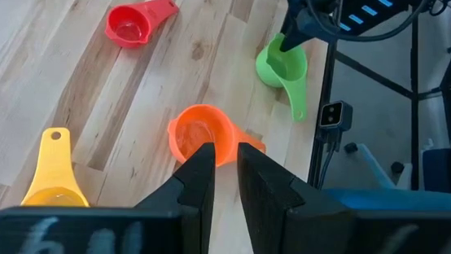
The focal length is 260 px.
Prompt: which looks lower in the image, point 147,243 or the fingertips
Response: Point 147,243 is lower in the image.

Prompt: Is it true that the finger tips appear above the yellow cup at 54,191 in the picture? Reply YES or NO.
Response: YES.

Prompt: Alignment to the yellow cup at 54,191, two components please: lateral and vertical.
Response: Adjust 0.178 m to the left and 0.129 m down.

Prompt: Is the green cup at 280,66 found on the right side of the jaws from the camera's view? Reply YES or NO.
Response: YES

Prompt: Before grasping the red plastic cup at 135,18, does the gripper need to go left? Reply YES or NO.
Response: YES

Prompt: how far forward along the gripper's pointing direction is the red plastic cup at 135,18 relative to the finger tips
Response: Something like 0.317 m.

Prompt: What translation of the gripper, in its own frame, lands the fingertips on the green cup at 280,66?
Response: The TCP reaches the green cup at 280,66 after a tool-frame translation of 0.122 m to the right, 0.033 m down and 0.372 m forward.

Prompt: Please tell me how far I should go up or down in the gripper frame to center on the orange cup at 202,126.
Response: The gripper's vertical error to the orange cup at 202,126, expressed in its own frame, is 0.104 m down.

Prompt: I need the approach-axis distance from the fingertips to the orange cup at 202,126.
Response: 0.268 m or so.

